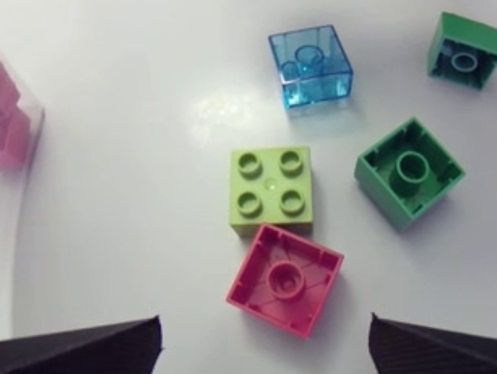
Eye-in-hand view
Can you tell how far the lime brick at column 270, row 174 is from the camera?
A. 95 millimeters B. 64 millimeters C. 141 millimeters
C. 141 millimeters
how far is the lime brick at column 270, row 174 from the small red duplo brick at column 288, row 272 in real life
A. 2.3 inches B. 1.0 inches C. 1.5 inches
C. 1.5 inches
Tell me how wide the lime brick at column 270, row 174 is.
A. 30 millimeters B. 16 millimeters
A. 30 millimeters
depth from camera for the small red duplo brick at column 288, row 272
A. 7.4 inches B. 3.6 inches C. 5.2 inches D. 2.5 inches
C. 5.2 inches
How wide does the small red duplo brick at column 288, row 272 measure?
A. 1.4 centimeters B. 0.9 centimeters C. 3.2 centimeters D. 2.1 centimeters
C. 3.2 centimeters
